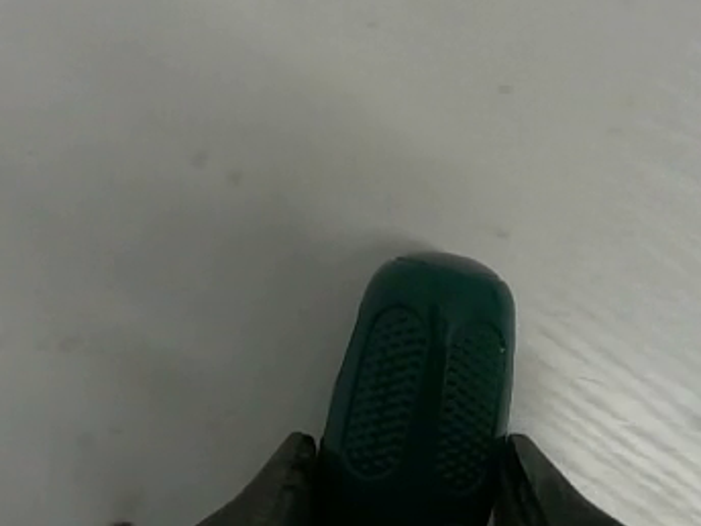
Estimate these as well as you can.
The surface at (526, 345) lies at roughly 15cm from the camera.
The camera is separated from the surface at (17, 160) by 16cm.
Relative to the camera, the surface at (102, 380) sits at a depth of 15cm.
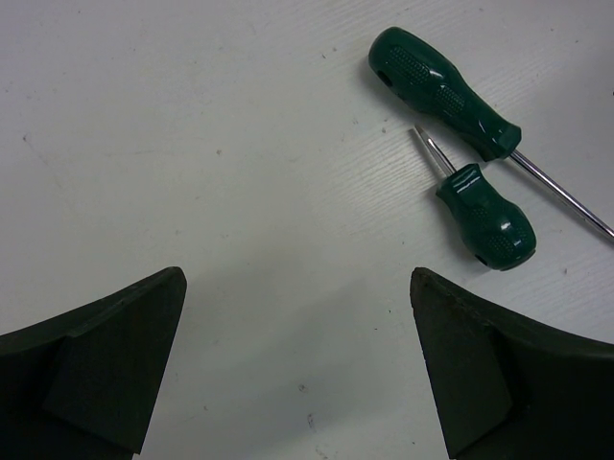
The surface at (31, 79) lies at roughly 23cm from the camera.
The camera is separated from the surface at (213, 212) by 23cm.
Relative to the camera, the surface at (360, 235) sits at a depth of 22cm.
